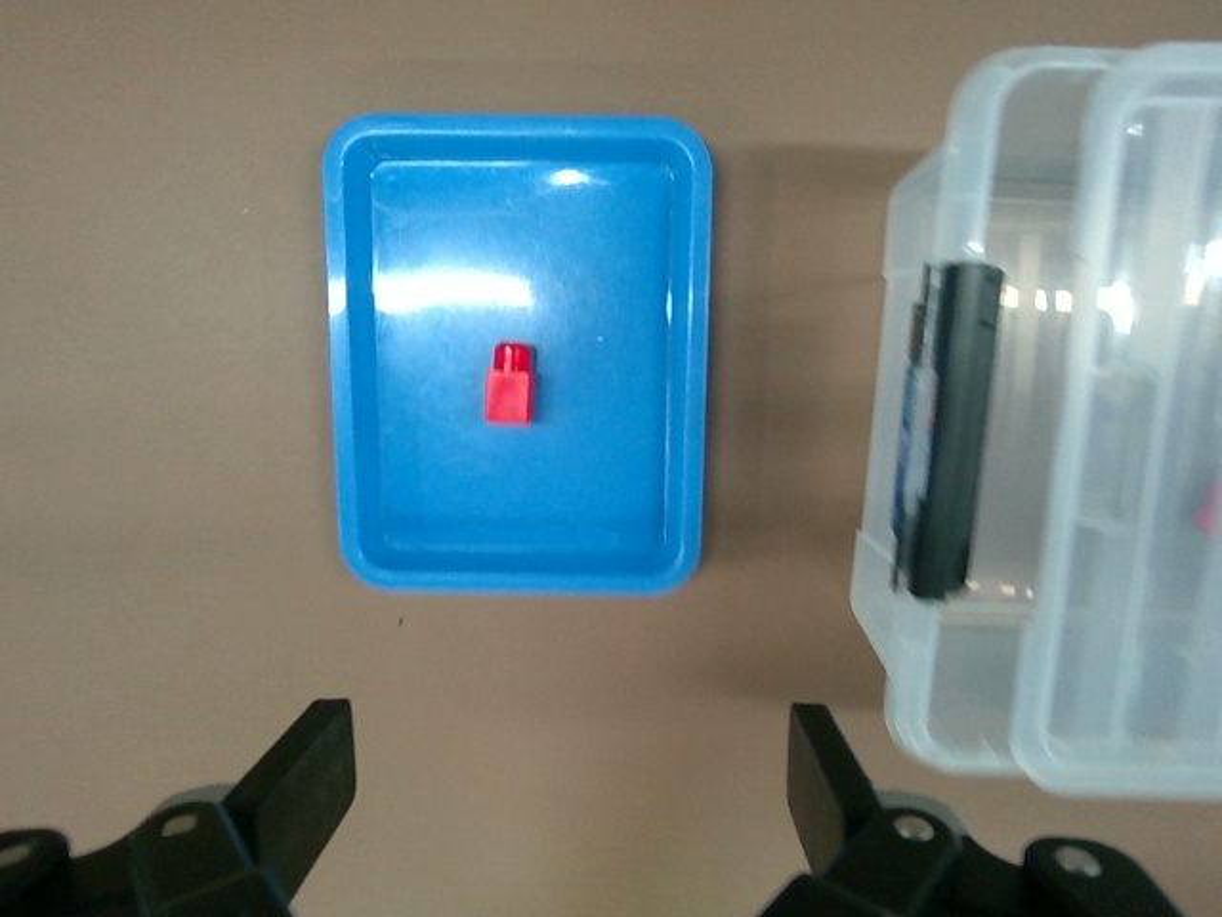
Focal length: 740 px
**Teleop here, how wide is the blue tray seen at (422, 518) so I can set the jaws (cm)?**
My estimate is 26.4 cm.

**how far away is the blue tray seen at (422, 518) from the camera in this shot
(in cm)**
I'd say 56.4 cm.

